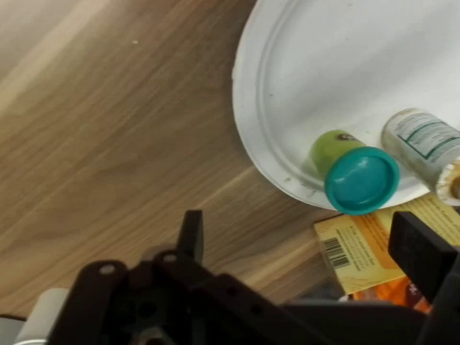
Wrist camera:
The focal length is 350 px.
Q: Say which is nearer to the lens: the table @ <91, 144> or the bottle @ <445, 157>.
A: The bottle is the nearer one.
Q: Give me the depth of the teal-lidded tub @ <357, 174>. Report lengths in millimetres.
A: I'd estimate 236 mm.
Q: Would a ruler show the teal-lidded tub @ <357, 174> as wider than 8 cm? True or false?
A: False.
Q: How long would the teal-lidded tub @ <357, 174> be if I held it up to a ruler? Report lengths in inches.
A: Best guess, 2.7 in.
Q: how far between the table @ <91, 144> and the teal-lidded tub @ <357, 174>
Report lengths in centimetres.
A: About 19.3 cm apart.
